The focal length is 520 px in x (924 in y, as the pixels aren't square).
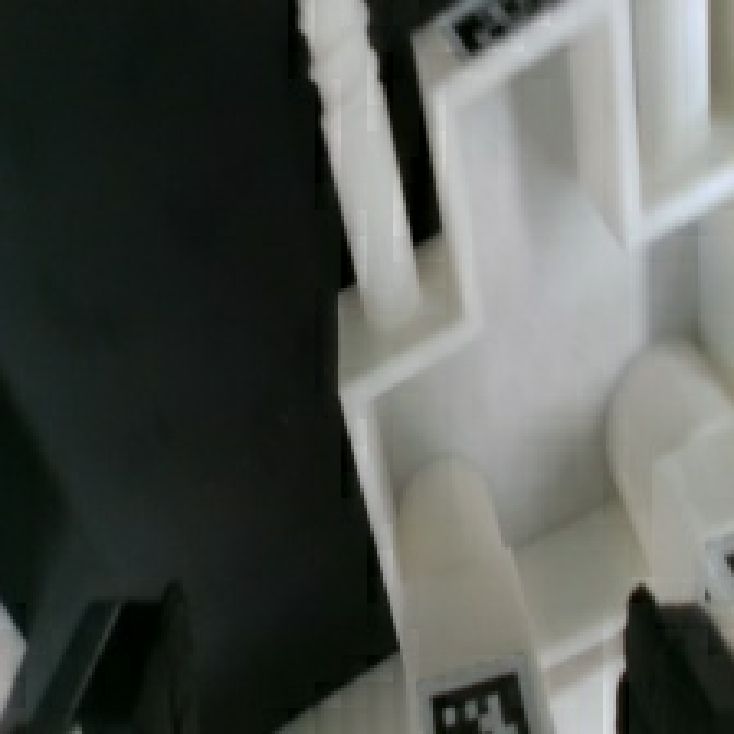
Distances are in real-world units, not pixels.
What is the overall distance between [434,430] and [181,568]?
0.086m

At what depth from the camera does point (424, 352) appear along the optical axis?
12.5 centimetres

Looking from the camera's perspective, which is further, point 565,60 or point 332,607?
point 332,607

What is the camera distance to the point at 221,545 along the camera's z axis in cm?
16.8

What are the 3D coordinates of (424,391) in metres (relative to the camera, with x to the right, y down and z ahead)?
(0.016, 0.005, 0.154)

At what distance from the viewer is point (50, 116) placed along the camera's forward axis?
127mm

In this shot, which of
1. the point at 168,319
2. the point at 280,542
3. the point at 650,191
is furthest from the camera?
the point at 280,542

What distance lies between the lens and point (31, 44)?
0.122 meters

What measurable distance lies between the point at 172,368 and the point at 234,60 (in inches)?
2.10

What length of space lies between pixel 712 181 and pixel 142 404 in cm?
15.0

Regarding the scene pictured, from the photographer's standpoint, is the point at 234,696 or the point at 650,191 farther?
the point at 234,696

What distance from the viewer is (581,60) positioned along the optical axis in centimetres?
12.4

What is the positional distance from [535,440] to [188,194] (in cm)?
11.0

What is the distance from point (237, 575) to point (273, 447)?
0.104ft

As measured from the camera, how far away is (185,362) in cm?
14.8

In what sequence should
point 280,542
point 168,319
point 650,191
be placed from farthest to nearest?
point 280,542
point 168,319
point 650,191

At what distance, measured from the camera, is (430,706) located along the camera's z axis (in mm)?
125

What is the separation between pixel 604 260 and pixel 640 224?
29mm

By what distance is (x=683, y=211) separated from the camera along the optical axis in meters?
0.117

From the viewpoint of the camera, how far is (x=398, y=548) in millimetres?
147

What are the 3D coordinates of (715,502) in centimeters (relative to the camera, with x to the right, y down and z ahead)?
(8.1, 1.9, 12.2)

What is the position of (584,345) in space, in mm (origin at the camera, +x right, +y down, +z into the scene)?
(63, -3, 154)
